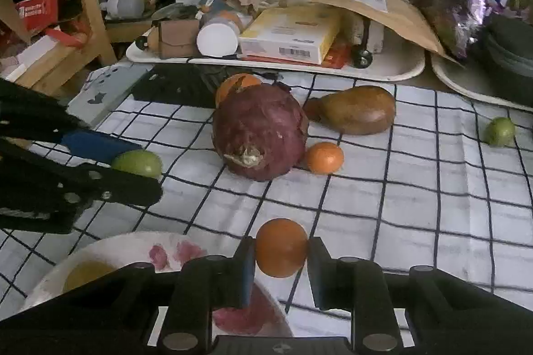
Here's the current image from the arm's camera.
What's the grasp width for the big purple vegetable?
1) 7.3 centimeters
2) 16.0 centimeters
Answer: 1) 7.3 centimeters
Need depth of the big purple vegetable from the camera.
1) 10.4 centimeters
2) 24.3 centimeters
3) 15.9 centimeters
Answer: 2) 24.3 centimeters
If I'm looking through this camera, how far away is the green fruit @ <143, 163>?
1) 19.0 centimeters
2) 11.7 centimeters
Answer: 1) 19.0 centimeters
